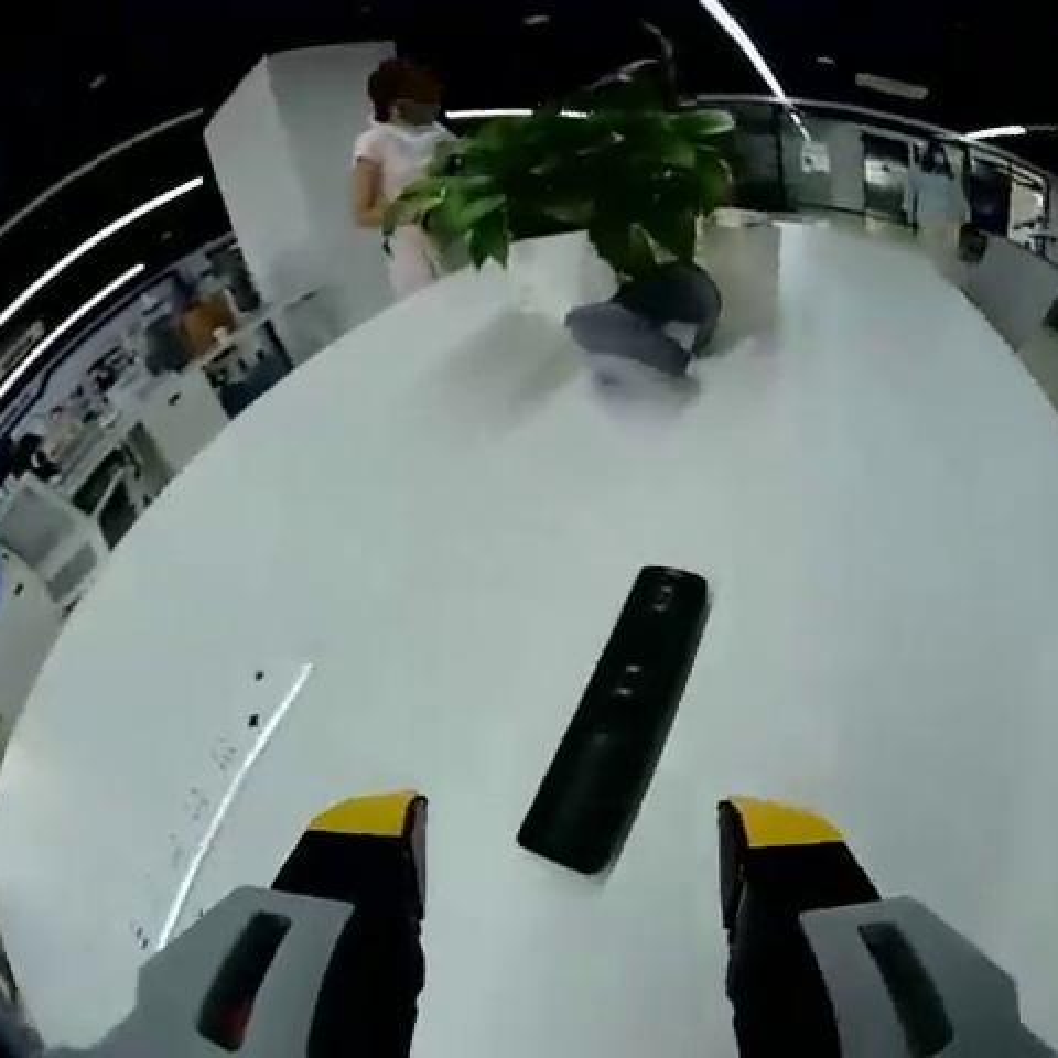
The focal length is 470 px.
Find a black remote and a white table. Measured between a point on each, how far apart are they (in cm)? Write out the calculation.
Black remote: at (616, 719), depth ≈ 19.8 cm
White table: at (909, 552), depth ≈ 23.4 cm
Gap across the image ≈ 20.1 cm
Depth gap = 23.4 − 19.8 = 3.6 cm
Straight-line distance = √(gap across the image² + depth gap²) = √(20.1² + 3.6²) = 20.4 cm
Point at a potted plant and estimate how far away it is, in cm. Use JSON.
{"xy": [589, 177], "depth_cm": 31.8}
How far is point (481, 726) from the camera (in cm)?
21.7
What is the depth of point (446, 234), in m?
0.314
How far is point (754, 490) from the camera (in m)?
0.287
